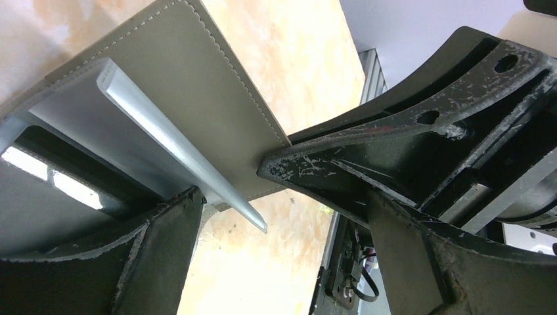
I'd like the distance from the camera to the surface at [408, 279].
3.9 inches
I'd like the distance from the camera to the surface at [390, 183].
5.5 inches
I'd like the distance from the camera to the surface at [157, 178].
5.0 inches
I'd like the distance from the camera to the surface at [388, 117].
5.1 inches
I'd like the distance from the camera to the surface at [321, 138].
5.2 inches
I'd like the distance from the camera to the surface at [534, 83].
4.0 inches
